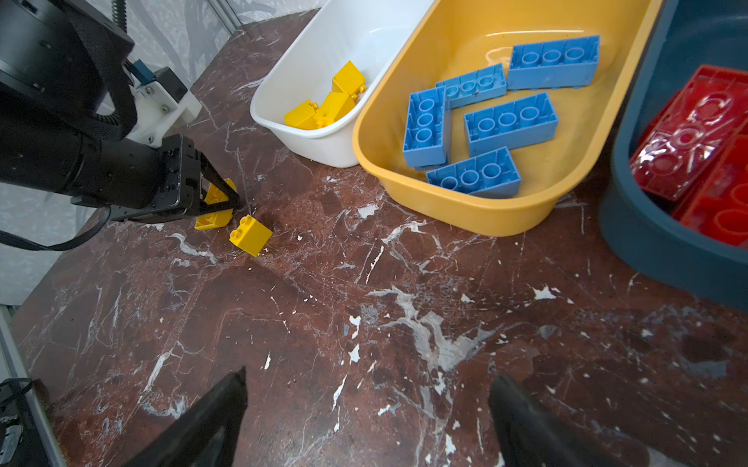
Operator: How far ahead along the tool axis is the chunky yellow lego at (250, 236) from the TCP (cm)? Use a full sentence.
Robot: The gripper's remaining advance to be level with the chunky yellow lego at (250, 236) is 18.6 centimetres.
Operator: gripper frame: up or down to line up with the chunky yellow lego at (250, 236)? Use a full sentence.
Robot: To aim directly at the chunky yellow lego at (250, 236), the end effector must shift, in its own frame, down.
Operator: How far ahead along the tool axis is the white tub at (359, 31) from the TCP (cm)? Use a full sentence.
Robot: The gripper's remaining advance to be level with the white tub at (359, 31) is 40.1 centimetres.
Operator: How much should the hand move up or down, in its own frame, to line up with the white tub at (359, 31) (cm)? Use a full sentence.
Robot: In the tool frame, the vertical correction needed to align with the white tub at (359, 31) is 16.2 centimetres up.
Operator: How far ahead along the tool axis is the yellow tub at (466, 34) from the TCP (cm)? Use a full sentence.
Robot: The gripper's remaining advance to be level with the yellow tub at (466, 34) is 28.7 centimetres.
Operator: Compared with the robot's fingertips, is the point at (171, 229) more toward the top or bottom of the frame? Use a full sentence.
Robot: The point at (171, 229) is nearer the top of the frame than the robot's fingertips.
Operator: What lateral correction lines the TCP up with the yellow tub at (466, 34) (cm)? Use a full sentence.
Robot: The lateral move that lines the hand up with the yellow tub at (466, 34) is 11.6 centimetres to the right.
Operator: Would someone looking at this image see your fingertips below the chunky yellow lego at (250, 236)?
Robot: Yes.
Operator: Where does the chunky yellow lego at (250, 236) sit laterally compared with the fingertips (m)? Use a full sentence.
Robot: Laterally, the chunky yellow lego at (250, 236) lies away from the gripper tips by 0.116 metres to the left.
